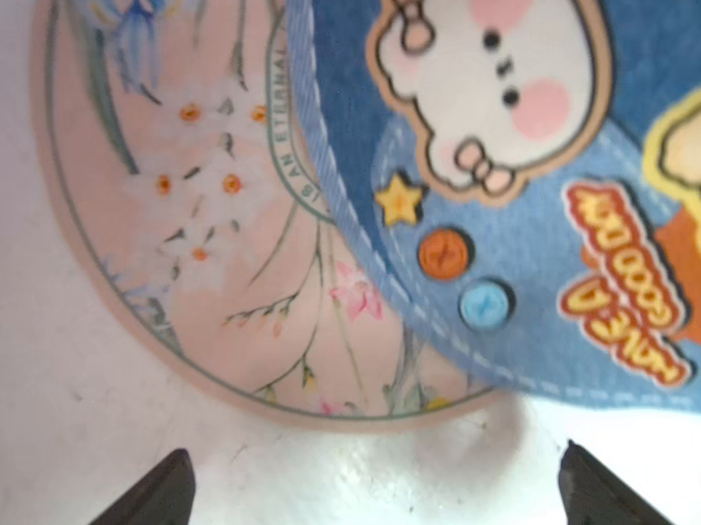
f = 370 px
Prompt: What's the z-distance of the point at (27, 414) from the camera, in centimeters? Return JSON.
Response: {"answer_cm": 11.9}

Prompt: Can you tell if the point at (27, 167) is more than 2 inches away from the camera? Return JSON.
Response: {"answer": true}

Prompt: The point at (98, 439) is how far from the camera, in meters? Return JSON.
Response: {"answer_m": 0.118}

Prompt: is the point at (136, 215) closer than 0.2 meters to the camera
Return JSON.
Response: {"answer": true}

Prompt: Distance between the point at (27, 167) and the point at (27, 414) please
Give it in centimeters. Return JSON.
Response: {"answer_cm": 6.9}

